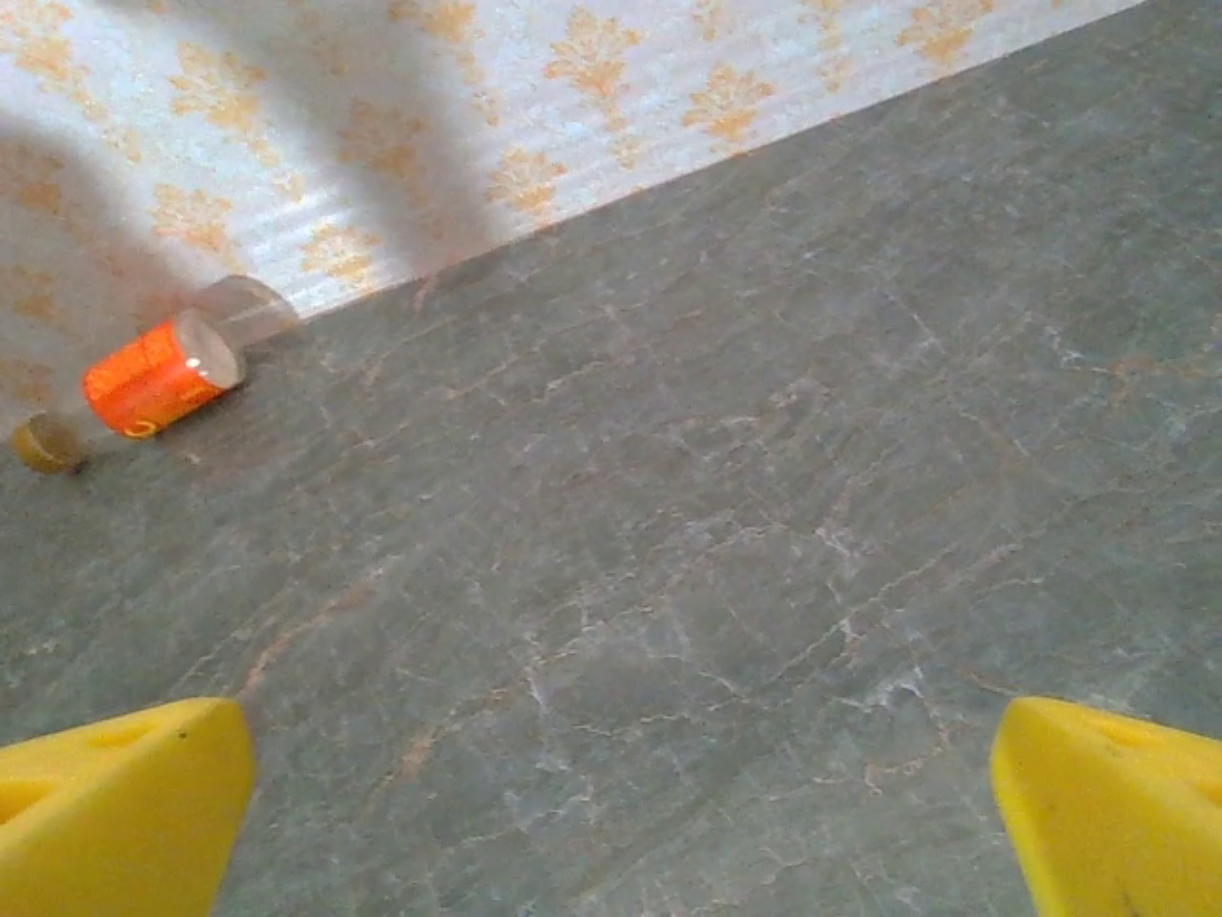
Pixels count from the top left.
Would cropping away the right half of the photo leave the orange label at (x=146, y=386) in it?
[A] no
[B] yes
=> B
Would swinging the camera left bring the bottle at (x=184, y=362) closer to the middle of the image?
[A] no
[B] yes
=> B
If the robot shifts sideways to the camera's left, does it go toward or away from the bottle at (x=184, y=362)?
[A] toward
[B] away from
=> A
